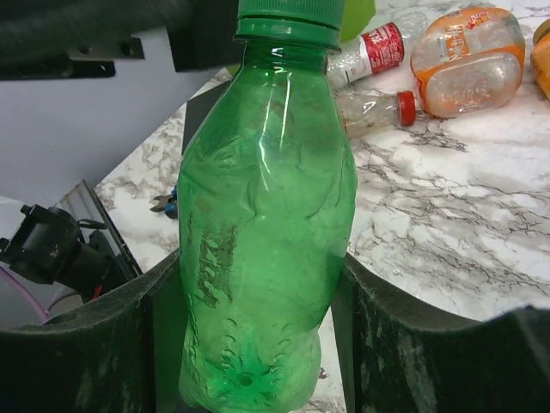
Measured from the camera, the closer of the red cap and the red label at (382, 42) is the red cap.
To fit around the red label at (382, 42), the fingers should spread 5.0 cm.
